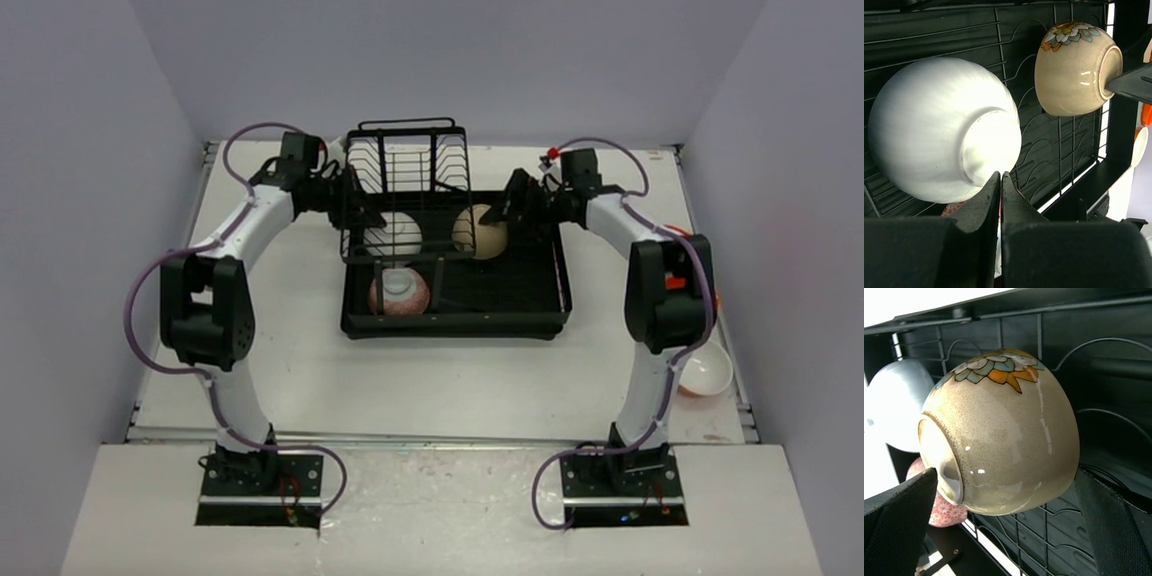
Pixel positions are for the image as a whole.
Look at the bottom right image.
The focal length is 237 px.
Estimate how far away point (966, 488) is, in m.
0.114
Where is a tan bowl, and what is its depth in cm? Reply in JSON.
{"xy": [1010, 438], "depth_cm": 10.9}
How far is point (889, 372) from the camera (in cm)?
25.6
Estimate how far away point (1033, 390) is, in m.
0.116
